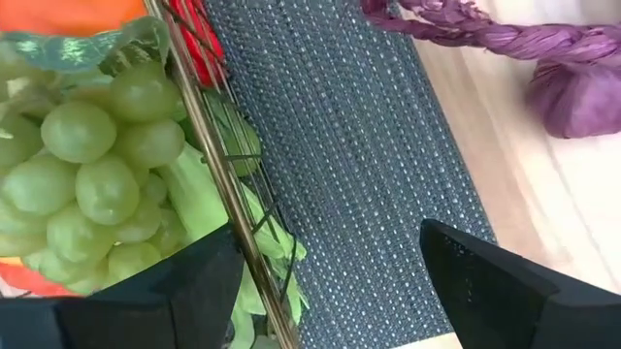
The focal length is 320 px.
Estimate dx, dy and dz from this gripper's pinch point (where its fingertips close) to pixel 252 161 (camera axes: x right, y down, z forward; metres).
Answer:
(-0.044, -0.028, 0.089)

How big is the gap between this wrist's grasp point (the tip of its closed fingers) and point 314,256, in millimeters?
117

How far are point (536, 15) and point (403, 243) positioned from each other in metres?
0.152

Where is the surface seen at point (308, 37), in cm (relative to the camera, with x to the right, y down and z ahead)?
(0.1, -8.8, 19.9)

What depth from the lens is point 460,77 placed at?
185 mm

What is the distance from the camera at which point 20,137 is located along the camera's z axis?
0.107 metres

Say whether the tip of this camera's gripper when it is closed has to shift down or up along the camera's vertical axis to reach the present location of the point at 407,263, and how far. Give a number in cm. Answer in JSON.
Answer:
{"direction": "down", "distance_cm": 3.9}

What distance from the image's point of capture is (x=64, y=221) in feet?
0.336

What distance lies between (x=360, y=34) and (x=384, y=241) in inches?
5.23

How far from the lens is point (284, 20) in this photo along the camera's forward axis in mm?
200

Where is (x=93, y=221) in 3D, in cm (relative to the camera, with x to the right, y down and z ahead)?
(-7.0, 1.5, 10.4)

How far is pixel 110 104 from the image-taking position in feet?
0.338

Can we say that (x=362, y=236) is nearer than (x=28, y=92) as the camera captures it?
No

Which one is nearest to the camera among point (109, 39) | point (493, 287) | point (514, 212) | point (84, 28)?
point (493, 287)

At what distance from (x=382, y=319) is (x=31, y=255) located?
0.198m

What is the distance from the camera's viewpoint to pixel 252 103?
0.212 meters

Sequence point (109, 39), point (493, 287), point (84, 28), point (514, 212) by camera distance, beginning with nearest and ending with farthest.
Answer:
point (493, 287) < point (109, 39) < point (84, 28) < point (514, 212)

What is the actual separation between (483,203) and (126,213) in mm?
191

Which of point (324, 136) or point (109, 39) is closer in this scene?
point (109, 39)

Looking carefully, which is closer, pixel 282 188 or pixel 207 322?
pixel 207 322

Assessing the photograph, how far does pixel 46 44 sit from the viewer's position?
0.320 ft

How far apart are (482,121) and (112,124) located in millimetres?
189

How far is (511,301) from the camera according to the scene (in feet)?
0.217

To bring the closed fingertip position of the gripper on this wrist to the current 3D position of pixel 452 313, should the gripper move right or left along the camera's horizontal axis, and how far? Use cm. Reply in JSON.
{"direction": "right", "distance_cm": 3.1}

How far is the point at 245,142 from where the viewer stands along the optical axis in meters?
0.194

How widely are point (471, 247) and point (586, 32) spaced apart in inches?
4.23

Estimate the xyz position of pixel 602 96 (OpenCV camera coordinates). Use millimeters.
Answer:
(129, -35, 137)
